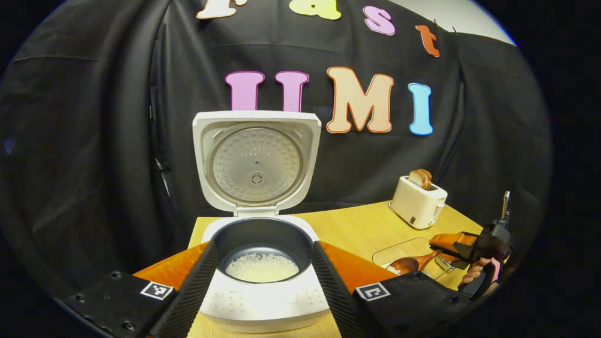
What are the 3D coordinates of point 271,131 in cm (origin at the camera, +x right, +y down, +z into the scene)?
(-4.9, -7.2, 31.9)

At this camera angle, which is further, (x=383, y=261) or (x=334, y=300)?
(x=383, y=261)

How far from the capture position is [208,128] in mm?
280

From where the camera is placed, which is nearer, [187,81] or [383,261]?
[383,261]

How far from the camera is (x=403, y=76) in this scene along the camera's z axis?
2.228ft

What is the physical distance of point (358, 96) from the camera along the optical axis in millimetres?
683

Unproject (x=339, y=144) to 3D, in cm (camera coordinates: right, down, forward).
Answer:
(15.8, -10.9, 74.9)

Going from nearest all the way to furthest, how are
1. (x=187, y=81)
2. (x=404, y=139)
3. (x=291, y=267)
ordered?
1. (x=291, y=267)
2. (x=187, y=81)
3. (x=404, y=139)

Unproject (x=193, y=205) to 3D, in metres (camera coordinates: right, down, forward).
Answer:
(-0.400, 0.165, 0.636)

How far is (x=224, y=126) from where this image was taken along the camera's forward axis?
11.38 inches

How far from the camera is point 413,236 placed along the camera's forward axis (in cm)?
57.2

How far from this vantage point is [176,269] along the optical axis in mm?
84

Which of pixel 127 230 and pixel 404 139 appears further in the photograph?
pixel 404 139

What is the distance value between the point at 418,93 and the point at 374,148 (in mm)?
379

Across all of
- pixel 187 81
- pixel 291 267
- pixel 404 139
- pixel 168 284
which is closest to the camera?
pixel 168 284

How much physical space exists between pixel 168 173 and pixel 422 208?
93.0cm

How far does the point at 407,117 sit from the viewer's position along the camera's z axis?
756mm

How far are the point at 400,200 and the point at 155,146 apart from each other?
957 mm

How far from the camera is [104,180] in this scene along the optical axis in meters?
0.30

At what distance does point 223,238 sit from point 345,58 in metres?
0.78

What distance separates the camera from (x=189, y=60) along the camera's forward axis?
49.4 cm

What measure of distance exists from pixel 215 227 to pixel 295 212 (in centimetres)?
49.9

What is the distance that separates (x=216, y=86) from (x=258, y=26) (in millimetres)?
323
